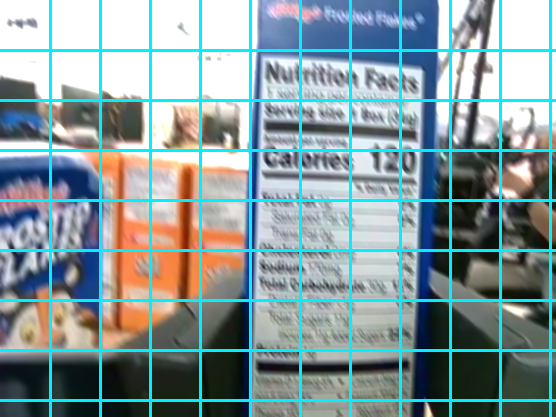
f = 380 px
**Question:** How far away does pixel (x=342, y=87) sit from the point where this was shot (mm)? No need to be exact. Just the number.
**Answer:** 79

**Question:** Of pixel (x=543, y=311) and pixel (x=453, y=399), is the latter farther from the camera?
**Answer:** No

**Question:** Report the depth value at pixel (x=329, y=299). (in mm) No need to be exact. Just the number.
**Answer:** 79

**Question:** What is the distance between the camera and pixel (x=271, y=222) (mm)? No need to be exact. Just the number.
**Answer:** 78

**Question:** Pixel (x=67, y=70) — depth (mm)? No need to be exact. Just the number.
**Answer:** 4074

